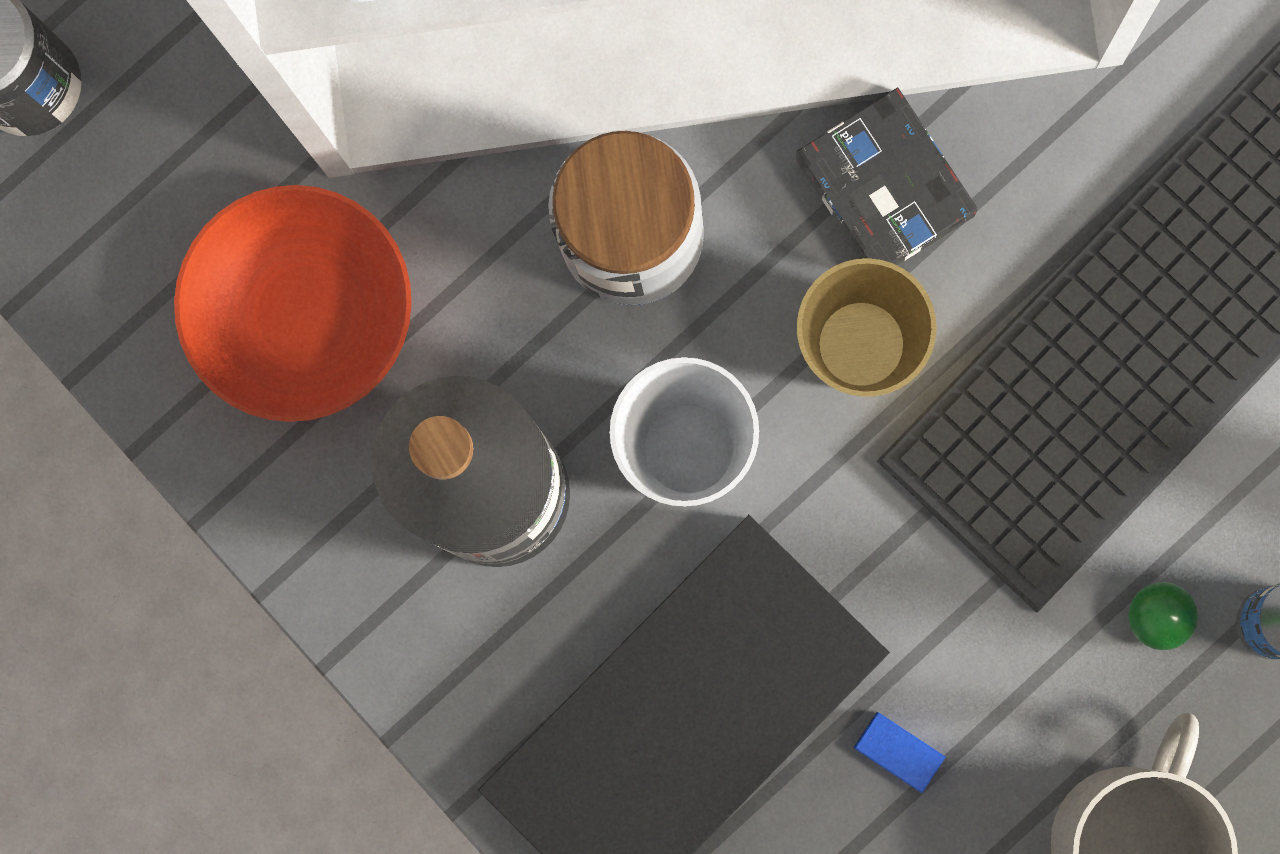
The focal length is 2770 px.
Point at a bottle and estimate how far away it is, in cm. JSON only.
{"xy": [470, 472], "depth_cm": 137.7}
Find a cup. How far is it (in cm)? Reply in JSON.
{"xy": [866, 327], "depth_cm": 165.9}
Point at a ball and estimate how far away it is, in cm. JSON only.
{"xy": [1163, 616], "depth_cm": 160.0}
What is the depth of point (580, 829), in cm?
160.5
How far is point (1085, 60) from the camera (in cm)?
165.8
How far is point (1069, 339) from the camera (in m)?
1.640
